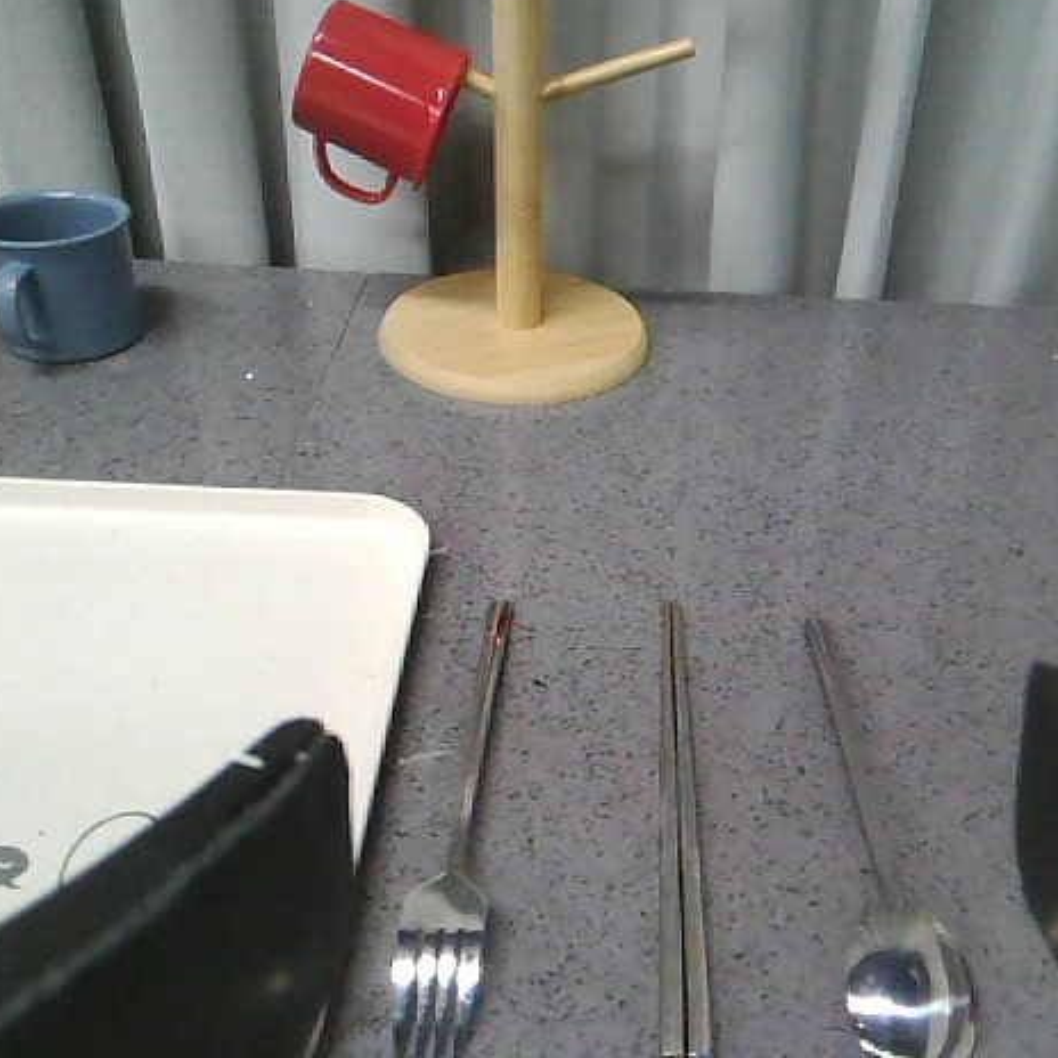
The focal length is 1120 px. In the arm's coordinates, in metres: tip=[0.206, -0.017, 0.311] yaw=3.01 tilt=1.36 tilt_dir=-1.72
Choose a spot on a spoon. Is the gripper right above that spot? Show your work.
Spoon: pixel (908, 988)
Spot straight below the gripper: below the image
Gap right in the image ≈ 0.067 m
Gap up in the image ≈ 0.110 m
Image right, in the arm's axes = (cos(yaw), sin(yaw)) = (cos(3.01), sin(3.01)) = (-0.991, 0.131)
Image up, in the arm's axes = (-sin(yaw), cos(yaw)) = (-0.131, -0.991)
Move = gap right × image right + gap up × image up = 0.067 × (-0.991, 0.131) + 0.110 × (-0.131, -0.991) = (-0.081, -0.100) m
New position = tip + move = (0.206, -0.017) + (-0.081, -0.100) = (0.125, -0.117) m
Length of the move = √((-0.081)² + (-0.100)²) = 0.129 m
Lined up (within 0.02 m)? 0.129 ≥ 0.02, so no
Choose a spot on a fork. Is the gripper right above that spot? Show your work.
Fork: pixel (436, 967)
Spot straight below the gripper: below the image
Gap right in the image ≈ -0.063 m
Gap up in the image ≈ 0.109 m
Image right, in the arm's axes = (cos(yaw), sin(yaw)) = (cos(3.01), sin(3.01)) = (-0.991, 0.131)
Image up, in the arm's axes = (-sin(yaw), cos(yaw)) = (-0.131, -0.991)
Move = gap right × image right + gap up × image up = -0.063 × (-0.991, 0.131) + 0.109 × (-0.131, -0.991) = (0.048, -0.116) m
New position = tip + move = (0.206, -0.017) + (0.048, -0.116) = (0.254, -0.133) m
Length of the move = √(0.048² + (-0.116)²) = 0.126 m
Lined up (within 0.02 m)? 0.126 ≥ 0.02, so no
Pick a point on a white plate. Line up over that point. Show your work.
White plate: pixel (137, 625)
Spot straight below the gripper: below the image
Gap right in the image ≈ -0.197 m
Gap up in the image ≈ 0.245 m
Image right, in the arm's axes = (cos(yaw), sin(yaw)) = (cos(3.01), sin(3.01)) = (-0.991, 0.131)
Image up, in the arm's axes = (-sin(yaw), cos(yaw)) = (-0.131, -0.991)
Move = gap right × image right + gap up × image up = -0.197 × (-0.991, 0.131) + 0.245 × (-0.131, -0.991) = (0.163, -0.269) m
New position = tip + move = (0.206, -0.017) + (0.163, -0.269) = (0.369, -0.286) m
Length of the move = √(0.163² + (-0.269)²) = 0.315 m
Lined up before moving (within 0.02 m)? 0.315 ≥ 0.02, so no
